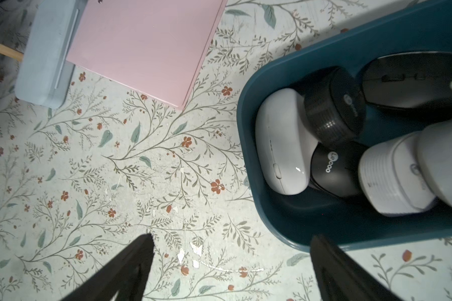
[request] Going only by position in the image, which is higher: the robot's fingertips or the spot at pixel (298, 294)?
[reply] the robot's fingertips
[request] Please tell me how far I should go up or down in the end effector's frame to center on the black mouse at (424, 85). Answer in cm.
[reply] up 6.4 cm
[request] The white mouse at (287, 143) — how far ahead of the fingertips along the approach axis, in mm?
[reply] 92 mm
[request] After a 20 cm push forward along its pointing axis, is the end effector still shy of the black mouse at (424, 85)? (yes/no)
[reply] no
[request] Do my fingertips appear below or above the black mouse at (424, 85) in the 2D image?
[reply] below
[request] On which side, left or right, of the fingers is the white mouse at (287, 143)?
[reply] right
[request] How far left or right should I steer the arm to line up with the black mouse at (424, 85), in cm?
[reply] right 18.9 cm
